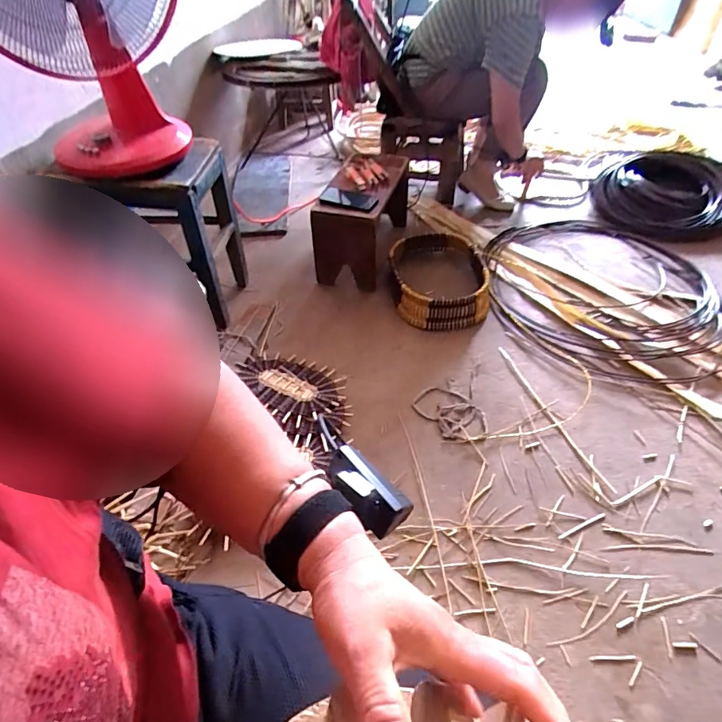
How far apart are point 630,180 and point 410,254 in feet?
3.524

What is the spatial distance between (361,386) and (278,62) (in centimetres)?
146.2

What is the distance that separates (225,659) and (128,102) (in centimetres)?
115.1

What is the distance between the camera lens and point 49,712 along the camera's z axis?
162mm

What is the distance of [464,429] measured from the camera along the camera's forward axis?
42.81 inches

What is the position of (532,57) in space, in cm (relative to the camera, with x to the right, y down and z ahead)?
(57.5, -101.6, 153.5)

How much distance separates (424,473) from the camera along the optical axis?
1017 millimetres

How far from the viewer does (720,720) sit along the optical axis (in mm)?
718

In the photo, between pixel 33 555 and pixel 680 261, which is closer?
pixel 33 555

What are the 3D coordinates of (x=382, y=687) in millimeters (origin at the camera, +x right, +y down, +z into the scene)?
(10, 155, 218)

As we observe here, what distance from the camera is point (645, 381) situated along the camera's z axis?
3.847ft

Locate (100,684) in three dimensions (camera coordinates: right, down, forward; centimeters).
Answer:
(-10.4, 13.0, 18.4)

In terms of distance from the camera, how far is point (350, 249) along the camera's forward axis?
1.344 m

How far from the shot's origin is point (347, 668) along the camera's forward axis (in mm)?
229

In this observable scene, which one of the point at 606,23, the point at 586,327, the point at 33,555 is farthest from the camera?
the point at 606,23

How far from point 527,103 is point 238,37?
156.5 cm

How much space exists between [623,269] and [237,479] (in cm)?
161.3

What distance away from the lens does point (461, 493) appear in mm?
977

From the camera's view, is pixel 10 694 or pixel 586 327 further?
pixel 586 327

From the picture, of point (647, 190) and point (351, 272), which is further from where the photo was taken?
point (647, 190)

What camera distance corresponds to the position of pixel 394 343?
4.151 ft

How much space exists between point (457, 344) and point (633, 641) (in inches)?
30.00

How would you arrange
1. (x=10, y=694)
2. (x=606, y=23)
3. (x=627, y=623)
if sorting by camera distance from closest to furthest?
(x=10, y=694)
(x=627, y=623)
(x=606, y=23)
